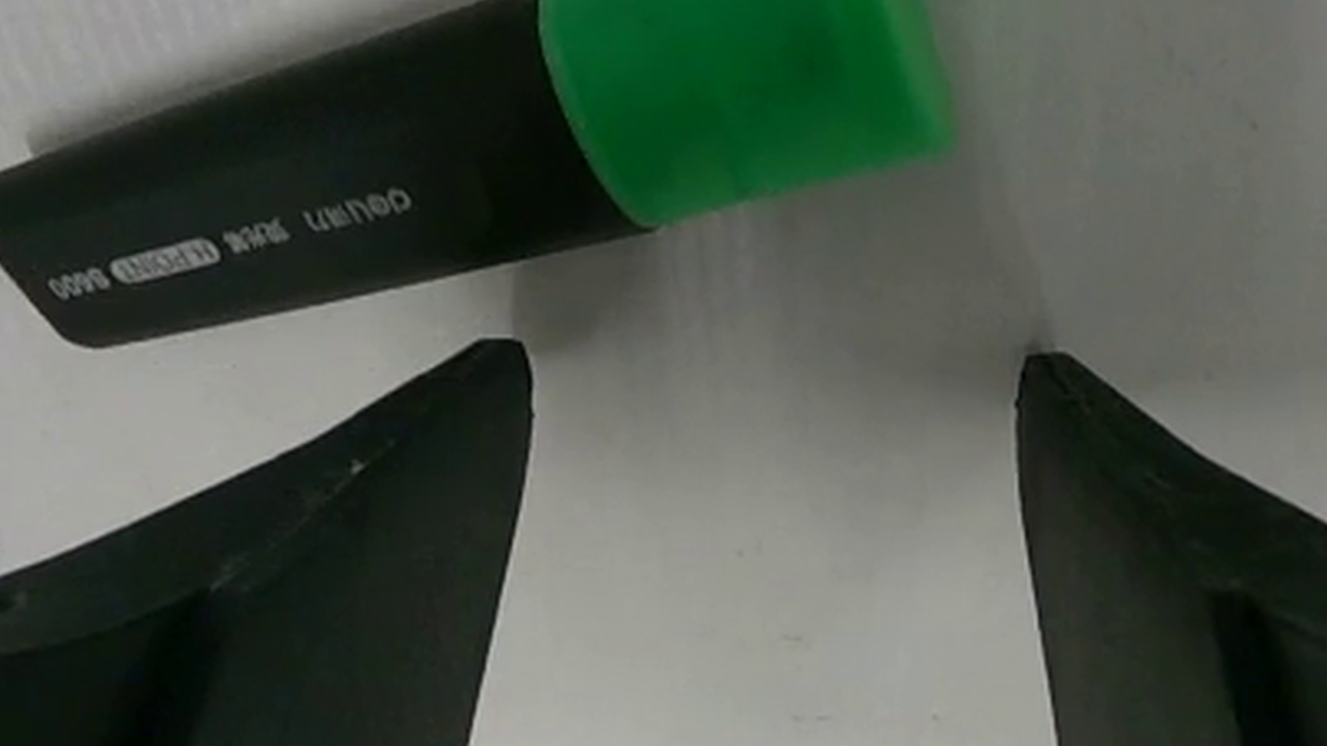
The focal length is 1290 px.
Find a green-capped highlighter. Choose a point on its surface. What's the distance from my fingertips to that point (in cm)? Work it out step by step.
Where the fingertips would meet: at (767, 377), depth: about 14.9 cm
Green-capped highlighter: at (743, 64), depth: about 11.3 cm
Ahead = object depth - fingertip depth = 11.3 - 14.9 = -3.6 cm
Right of the fingertips: about -0.1 cm
Down from the fingertips: about -3.2 cm
Distance = sqrt(ahead^2 + right^2 + down^2) = sqrt((-3.6)^2 + (-0.1)^2 + (-3.2)^2) = 4.8 cm
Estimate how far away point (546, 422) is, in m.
0.159
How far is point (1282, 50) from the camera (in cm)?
12.4
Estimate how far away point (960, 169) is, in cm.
13.4
